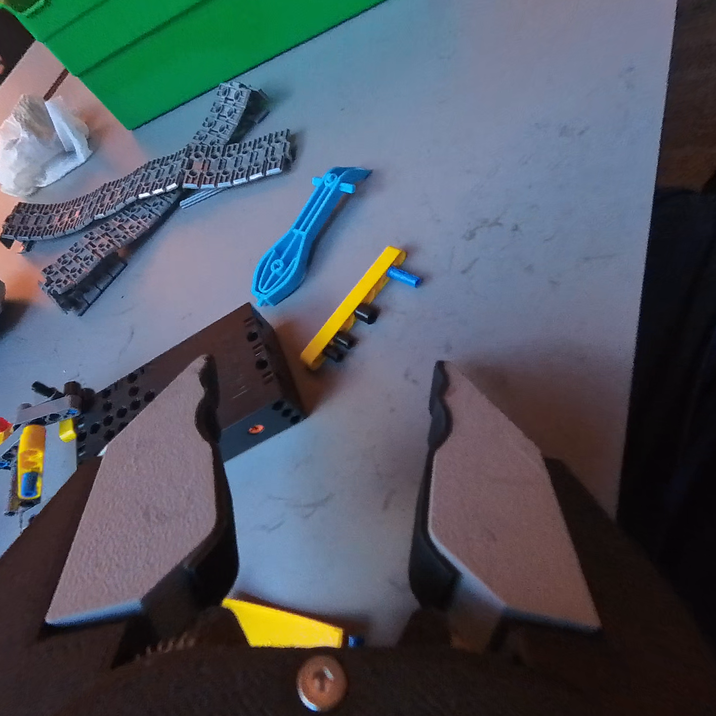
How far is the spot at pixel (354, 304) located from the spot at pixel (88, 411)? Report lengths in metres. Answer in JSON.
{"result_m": 0.138}
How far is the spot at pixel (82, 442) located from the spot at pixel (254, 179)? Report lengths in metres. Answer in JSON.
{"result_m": 0.191}
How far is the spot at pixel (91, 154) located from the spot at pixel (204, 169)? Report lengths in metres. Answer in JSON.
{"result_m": 0.178}
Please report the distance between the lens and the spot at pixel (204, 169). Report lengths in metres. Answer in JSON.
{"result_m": 0.279}
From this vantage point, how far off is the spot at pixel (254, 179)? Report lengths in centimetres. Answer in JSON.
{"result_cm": 27.4}
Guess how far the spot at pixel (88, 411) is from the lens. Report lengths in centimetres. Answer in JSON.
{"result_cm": 18.6}
